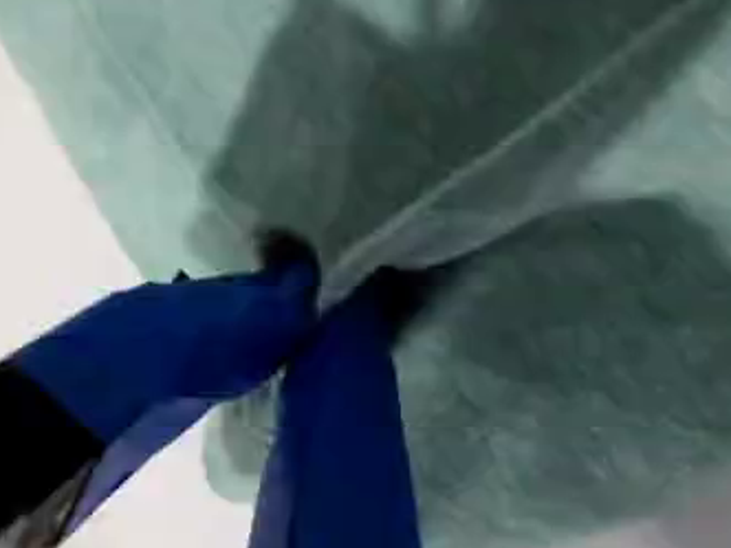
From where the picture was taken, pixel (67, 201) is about 183 mm away.
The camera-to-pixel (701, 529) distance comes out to 135 mm.
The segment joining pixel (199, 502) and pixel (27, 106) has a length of 76 mm.
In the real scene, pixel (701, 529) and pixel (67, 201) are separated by 113 mm, point to point.
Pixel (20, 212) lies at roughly 192 mm from the camera.
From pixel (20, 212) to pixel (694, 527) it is 125 mm.
